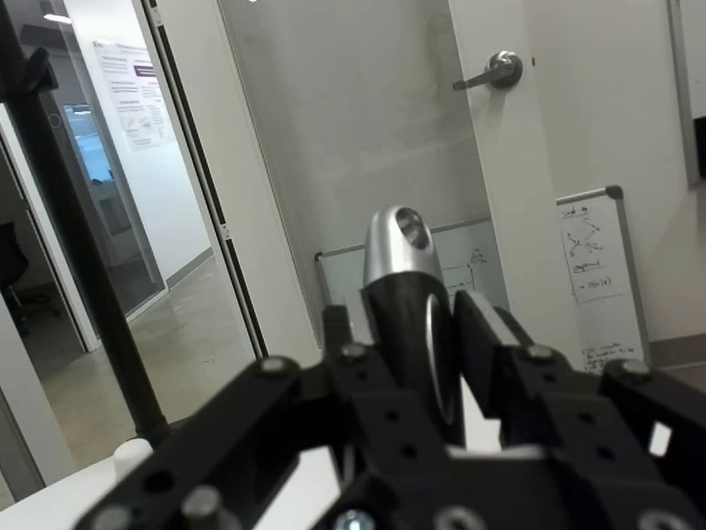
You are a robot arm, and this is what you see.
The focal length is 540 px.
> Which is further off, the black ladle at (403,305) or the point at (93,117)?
the point at (93,117)
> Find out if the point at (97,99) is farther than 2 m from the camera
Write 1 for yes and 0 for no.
1
